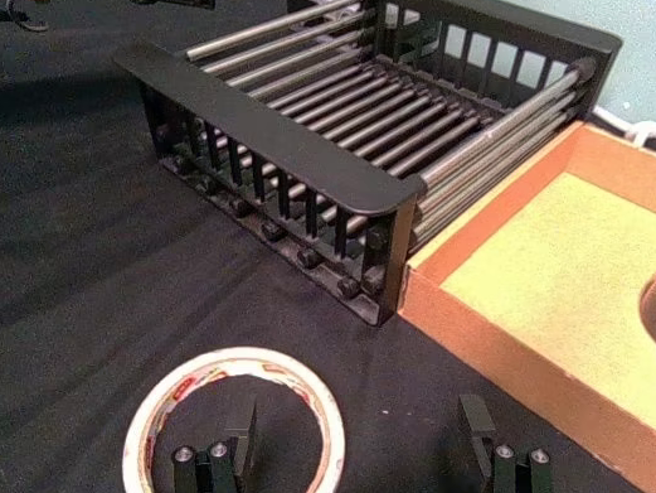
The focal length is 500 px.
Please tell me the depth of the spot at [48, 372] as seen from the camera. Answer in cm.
Approx. 24.2 cm

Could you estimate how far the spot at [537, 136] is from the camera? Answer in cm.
Approx. 31.8 cm

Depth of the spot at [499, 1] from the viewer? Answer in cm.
Approx. 37.7 cm

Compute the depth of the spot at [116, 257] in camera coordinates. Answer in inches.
Approx. 11.8 in

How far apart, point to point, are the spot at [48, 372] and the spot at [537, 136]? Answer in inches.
Approx. 12.3 in

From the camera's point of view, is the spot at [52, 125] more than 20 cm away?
Yes

